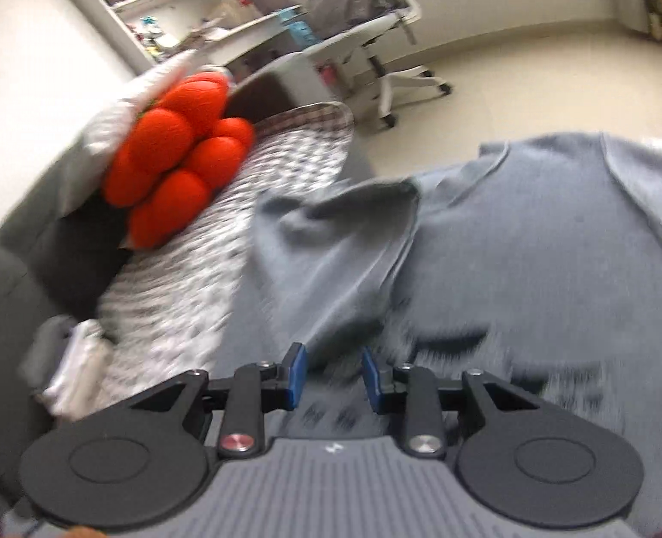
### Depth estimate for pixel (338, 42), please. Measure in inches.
Roughly 42.2in

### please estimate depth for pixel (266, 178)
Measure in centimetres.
Roughly 55.3cm

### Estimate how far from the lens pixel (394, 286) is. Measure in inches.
Roughly 7.9in

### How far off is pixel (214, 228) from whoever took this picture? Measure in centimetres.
Roughly 49.3cm

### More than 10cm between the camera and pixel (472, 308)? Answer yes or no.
Yes

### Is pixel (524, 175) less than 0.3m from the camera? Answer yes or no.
Yes

